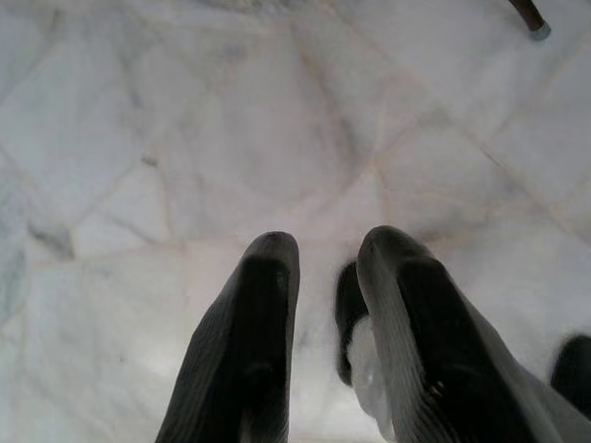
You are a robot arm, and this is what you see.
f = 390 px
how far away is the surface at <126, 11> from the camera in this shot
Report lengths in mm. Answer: Its depth is about 822 mm.
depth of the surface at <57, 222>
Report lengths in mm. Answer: Depth: 759 mm.
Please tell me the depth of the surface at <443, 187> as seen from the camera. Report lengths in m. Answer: I'd say 0.647 m.
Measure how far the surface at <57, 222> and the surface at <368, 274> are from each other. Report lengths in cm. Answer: Roughly 82.0 cm in a straight line.
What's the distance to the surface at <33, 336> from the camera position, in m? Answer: The depth is 0.741 m.
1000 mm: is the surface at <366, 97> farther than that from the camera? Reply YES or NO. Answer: NO
